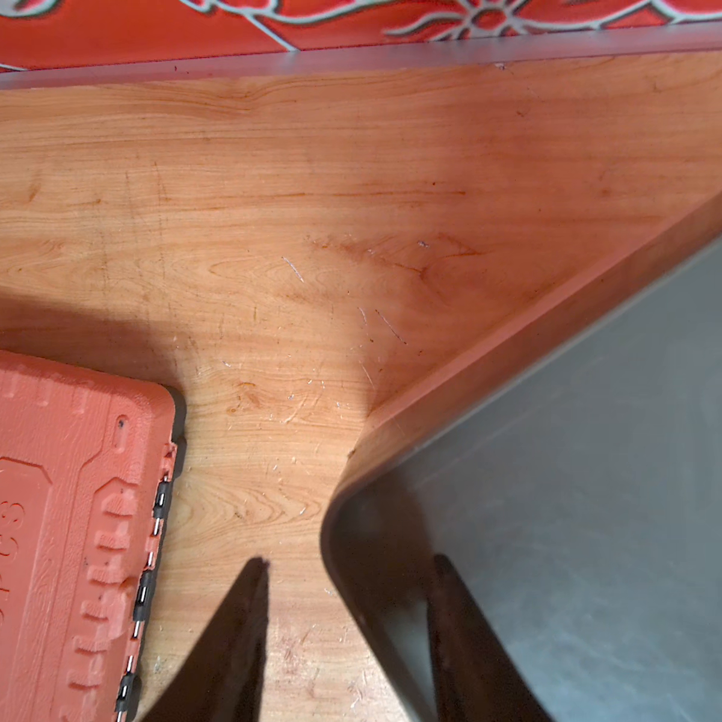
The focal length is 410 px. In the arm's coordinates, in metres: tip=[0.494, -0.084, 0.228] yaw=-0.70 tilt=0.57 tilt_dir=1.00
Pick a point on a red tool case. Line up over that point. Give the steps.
Red tool case: at (32, 452)
Spot straight below the gripper: (345, 578)
Offset right in the image ≈ -0.222 m
Offset up in the image ≈ 0.003 m
Image right, in the arm's axes = (cos(yaw), sin(yaw)) = (cos(-0.70), sin(-0.70)) = (0.765, -0.644)
Image up, in the arm's axes = (-sin(yaw), cos(yaw)) = (0.644, 0.765)
Move = offset right · image right + offset up · image up = -0.222 · (0.765, -0.644) + 0.003 · (0.644, 0.765) = (-0.168, 0.145) m
Goal = tip + move = (0.494, -0.084) + (-0.168, 0.145) = (0.326, 0.061) m
Length of the move = √((-0.168)² + 0.145²) = 0.222 m
Already lined up (within 0.02 m)? 0.222 ≥ 0.02, so no
